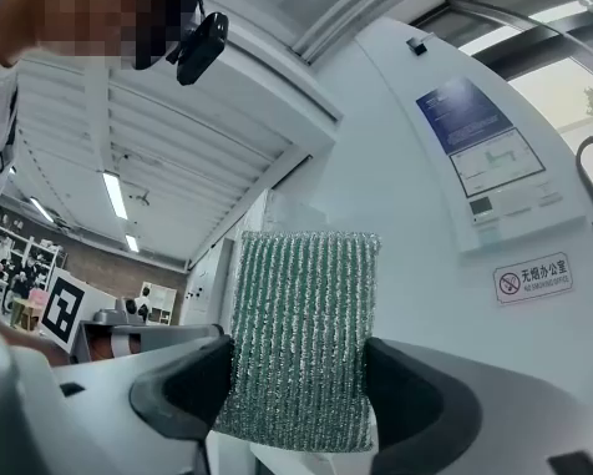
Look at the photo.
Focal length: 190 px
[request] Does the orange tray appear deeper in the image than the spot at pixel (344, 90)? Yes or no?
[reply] Not in frame
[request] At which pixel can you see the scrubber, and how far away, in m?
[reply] (299, 337), 0.08 m
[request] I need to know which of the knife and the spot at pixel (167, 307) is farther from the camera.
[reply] Knife not visible
